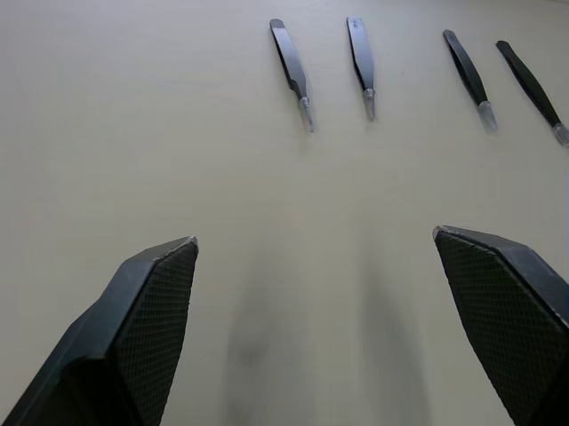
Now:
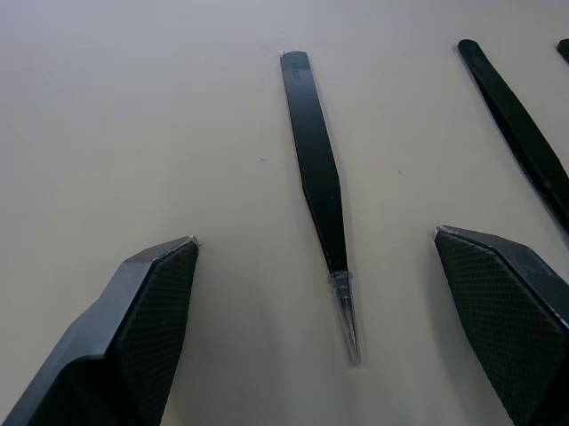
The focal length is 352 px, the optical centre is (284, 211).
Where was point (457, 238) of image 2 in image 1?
on the gripper
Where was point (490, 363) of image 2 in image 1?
on the gripper
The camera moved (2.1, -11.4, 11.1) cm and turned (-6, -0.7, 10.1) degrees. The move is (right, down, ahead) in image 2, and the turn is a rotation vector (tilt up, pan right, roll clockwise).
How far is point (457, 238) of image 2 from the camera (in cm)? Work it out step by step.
In image 1: it moves with the camera, so can't triangulate
Depth by eye: about 8.6 cm
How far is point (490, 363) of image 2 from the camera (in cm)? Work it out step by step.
In image 1: it moves with the camera, so can't triangulate
Depth by eye: about 7.5 cm
